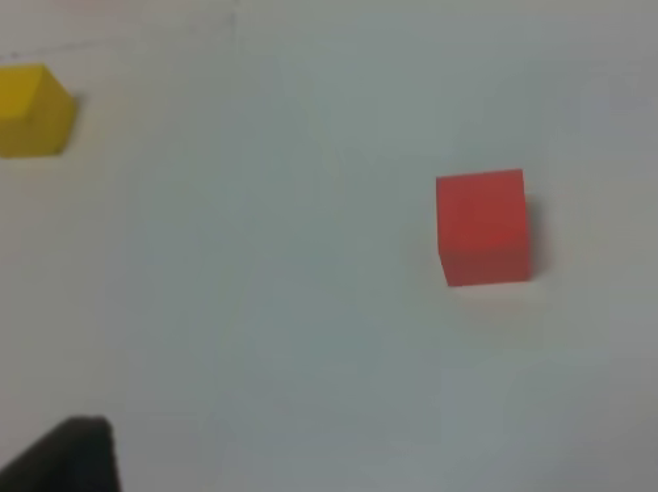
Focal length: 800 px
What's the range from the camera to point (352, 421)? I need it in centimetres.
35.3cm
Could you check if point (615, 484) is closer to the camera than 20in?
yep
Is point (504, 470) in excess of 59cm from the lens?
nope
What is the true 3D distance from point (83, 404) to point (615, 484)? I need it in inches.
9.5in
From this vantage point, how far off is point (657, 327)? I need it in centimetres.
34.2cm
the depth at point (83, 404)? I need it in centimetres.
38.8cm
